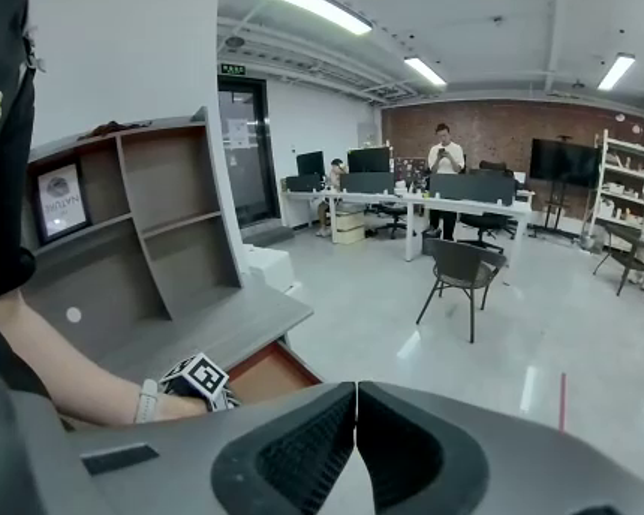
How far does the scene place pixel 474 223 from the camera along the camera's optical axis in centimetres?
236.9

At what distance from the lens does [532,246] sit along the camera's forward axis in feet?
8.669

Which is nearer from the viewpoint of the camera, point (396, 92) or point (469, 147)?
point (469, 147)

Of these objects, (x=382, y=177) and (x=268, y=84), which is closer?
(x=382, y=177)

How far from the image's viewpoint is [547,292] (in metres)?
1.577

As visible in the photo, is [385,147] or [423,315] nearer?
[423,315]

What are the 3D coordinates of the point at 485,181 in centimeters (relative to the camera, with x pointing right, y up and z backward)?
(148.2, 72.7, -171.6)

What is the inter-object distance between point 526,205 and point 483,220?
1.966ft

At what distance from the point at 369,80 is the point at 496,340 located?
191.80 inches

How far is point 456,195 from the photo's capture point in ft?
6.465

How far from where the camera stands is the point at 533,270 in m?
1.997

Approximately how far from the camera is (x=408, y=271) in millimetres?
2363

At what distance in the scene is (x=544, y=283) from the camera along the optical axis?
1727 mm

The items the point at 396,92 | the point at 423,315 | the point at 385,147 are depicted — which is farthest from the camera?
the point at 396,92

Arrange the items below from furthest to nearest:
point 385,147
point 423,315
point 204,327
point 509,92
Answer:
1. point 509,92
2. point 385,147
3. point 423,315
4. point 204,327

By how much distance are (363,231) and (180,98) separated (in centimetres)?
319.2

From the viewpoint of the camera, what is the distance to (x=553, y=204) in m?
2.758

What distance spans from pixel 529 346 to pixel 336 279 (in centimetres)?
184.9

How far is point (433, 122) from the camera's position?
14.356 ft

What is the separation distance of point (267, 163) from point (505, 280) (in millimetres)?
3901

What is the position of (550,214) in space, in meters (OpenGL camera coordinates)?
(4.270, 0.901, -3.006)

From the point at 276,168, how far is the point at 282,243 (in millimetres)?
1367

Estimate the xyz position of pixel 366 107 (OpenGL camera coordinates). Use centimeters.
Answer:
(97.4, 367.3, -490.8)
